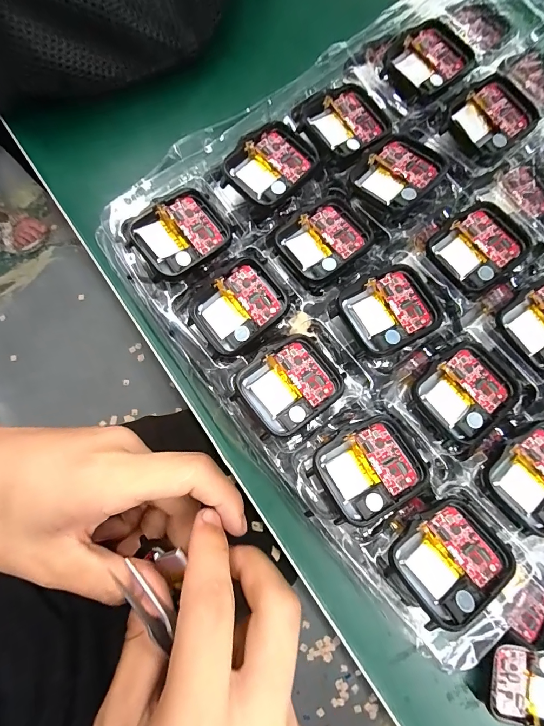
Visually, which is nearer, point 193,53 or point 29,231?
point 193,53

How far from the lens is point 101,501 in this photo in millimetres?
151

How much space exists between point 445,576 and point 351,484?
5.1 cm

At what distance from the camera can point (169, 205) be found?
18.9cm

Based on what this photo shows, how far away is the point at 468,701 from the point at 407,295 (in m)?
0.213

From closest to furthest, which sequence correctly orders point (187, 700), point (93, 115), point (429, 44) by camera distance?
point (187, 700) < point (429, 44) < point (93, 115)

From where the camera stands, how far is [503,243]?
0.605 feet

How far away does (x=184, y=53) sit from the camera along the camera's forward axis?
267 millimetres

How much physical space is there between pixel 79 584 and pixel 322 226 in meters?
0.209

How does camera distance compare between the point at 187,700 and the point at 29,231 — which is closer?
the point at 187,700

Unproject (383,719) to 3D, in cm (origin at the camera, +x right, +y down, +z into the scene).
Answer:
(25.3, 80.6, 75.2)

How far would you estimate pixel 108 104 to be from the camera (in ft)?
0.931

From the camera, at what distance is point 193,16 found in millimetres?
256

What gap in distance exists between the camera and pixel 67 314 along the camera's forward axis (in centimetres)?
102.7

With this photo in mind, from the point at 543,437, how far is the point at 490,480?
3.1cm

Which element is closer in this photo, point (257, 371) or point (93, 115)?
point (257, 371)

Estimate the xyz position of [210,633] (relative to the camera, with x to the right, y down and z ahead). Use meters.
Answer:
(-0.022, 0.099, 0.125)

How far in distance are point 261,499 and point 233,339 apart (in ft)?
0.328

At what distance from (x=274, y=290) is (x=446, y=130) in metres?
0.128

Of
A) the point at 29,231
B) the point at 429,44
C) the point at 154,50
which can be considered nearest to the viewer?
the point at 429,44

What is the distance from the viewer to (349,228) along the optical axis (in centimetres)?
19.2

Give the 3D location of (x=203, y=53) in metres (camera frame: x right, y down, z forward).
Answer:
(-0.047, -0.212, 0.273)

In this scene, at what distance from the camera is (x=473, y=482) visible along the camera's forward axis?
0.508 ft
